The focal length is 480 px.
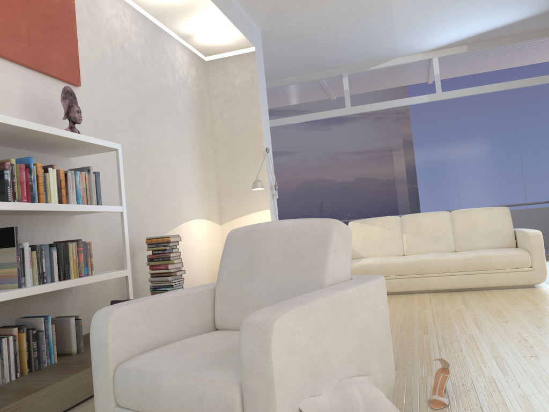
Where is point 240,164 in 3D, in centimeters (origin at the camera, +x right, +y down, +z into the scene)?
(-45, -54, 627)

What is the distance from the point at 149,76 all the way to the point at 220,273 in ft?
10.9

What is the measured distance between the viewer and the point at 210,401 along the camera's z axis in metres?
1.48

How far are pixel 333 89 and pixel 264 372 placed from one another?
8.66m

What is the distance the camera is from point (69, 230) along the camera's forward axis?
358 cm

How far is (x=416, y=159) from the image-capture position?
8.14 meters

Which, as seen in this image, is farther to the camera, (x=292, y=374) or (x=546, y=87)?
(x=546, y=87)

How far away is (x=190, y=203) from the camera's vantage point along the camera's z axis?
18.2ft

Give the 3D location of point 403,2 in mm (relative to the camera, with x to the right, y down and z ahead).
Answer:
(1674, -2624, 6148)

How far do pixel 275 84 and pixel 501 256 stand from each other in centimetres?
539

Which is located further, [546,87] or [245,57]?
[546,87]

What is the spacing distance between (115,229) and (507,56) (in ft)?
24.9

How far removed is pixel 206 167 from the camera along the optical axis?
240 inches

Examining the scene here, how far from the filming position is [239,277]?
217cm

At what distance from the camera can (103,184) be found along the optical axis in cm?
403

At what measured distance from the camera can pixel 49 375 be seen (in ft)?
8.26

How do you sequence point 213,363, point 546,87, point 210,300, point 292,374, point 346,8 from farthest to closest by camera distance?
point 546,87 → point 346,8 → point 210,300 → point 213,363 → point 292,374

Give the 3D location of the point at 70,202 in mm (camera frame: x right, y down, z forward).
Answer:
(-1295, -22, 3019)

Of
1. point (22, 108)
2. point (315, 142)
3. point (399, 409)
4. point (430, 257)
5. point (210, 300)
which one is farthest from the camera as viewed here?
point (315, 142)

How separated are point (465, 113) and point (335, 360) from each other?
287 inches

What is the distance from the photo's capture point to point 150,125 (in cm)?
487

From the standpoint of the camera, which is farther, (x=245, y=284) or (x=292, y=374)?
(x=245, y=284)

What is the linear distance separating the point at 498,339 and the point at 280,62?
602cm
